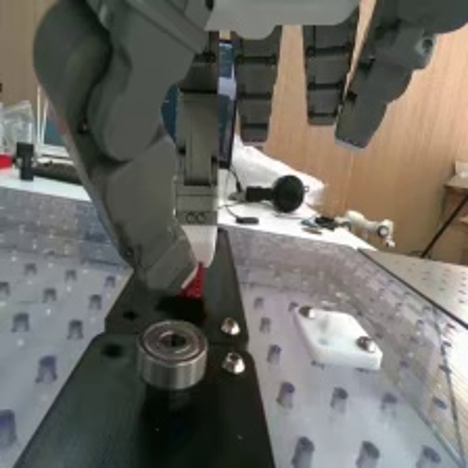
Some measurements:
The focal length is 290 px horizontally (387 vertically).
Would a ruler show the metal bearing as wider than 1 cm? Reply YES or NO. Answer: YES.
